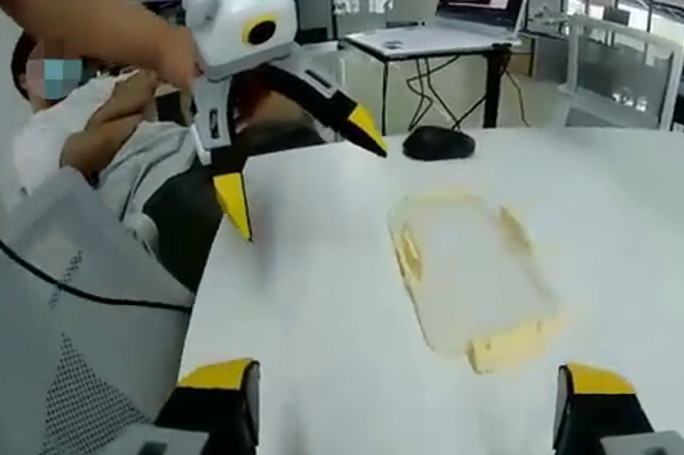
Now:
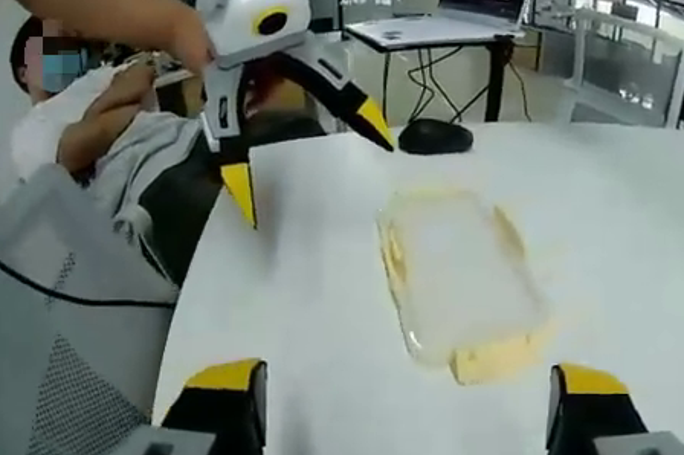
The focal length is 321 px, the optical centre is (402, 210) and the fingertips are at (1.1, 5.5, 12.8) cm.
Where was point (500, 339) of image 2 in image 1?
[513, 329]
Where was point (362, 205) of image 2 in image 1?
[359, 212]
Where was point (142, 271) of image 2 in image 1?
[157, 273]
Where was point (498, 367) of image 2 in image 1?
[513, 355]
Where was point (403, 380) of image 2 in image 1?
[419, 372]
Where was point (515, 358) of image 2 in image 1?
[528, 347]
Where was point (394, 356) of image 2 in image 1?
[411, 349]
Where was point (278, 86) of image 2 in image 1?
[265, 98]
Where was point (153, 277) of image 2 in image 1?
[168, 279]
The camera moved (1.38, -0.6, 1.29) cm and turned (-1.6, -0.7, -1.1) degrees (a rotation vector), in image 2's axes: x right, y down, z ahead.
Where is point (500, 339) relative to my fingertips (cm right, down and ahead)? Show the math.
In image 1: (513, 329)
Lens distortion: noticeable, but triangulation still works here
Without the rotation = (513, 329) rotated by (1.6, 0.7, 1.1) degrees = (514, 322)
Disparity in y = 322 - 339 = -17 px
Pixels from centre = 322 - 210 = 112 px
Depth = (focal length × move down - pixels from centre × move ahead) / disparity = (321 × (-0.6) - 112 × 1.29) / (-17) = (-192.6 - 144.48) / (-17) = -337.08 / (-17) = 19.8 cm
Right of the camera ≈ 6.6 cm
Down from the camera ≈ 8.8 cm
From the fingertips = (right, down, depth) - fingertips = (6.6, 8.8, 19.8) - (1.1, 5.5, 12.8) = (5.5, 3.3, 7.0) cm
Between the fingers? no
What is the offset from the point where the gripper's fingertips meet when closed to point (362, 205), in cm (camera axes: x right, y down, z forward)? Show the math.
In image 1: (359, 212)
Lens distortion: small
Without the rotation = (359, 212) rotated by (1.6, 0.7, 1.1) degrees = (363, 202)
Disparity in y = 202 - 205 = -3 px, too small to triangulate
Depth ≈ 33.3 cm
Right of the camera = (x - centre x) × depth / focal length = (362 - 402) × 33.3 / 321 = -4.1 cm
Down from the camera = (y - centre y) × depth / focal length = (205 - 210) × 33.3 / 321 = -0.5 cm
From the fingertips = (right, down, depth) - fingertips = (-4.1, -0.5, 33.3) - (1.1, 5.5, 12.8) = (-5.2, -6.0, 20.5) cm
Between the fingers? no
